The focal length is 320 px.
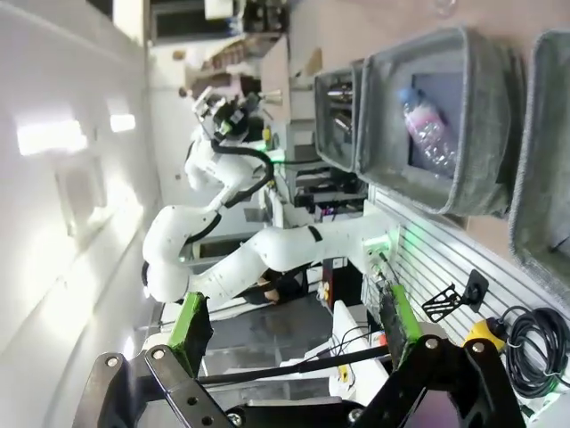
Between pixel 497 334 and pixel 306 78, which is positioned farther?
pixel 306 78

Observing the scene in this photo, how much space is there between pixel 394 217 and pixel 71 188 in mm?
2700

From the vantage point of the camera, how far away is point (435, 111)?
18.21 inches

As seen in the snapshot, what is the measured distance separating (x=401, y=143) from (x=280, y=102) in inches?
72.84

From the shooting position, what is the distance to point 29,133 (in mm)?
1847

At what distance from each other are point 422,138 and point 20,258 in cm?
231.6

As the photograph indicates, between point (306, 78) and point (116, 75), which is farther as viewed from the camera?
point (116, 75)

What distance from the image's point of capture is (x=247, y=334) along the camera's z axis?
4.519 metres

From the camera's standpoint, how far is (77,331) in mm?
2196

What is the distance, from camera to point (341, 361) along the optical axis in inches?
24.19

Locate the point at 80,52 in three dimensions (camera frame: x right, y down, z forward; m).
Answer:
(-2.151, -1.765, 2.608)

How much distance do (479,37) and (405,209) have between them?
2.049 ft

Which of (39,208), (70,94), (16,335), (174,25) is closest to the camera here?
(16,335)

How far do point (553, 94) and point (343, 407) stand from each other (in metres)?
0.314

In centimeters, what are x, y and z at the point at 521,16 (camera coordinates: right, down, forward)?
(27.7, -24.0, 25.3)

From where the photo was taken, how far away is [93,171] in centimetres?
290.8

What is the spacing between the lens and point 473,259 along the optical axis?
0.602 metres

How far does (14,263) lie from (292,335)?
3938mm

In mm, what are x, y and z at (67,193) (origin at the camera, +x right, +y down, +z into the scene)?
(-1880, -237, 2359)

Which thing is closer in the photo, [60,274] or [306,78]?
[60,274]

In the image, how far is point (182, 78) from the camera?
5207mm

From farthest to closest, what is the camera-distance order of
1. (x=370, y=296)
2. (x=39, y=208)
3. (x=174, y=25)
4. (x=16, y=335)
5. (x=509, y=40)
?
(x=174, y=25) → (x=39, y=208) → (x=16, y=335) → (x=370, y=296) → (x=509, y=40)

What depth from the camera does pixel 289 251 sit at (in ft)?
2.924
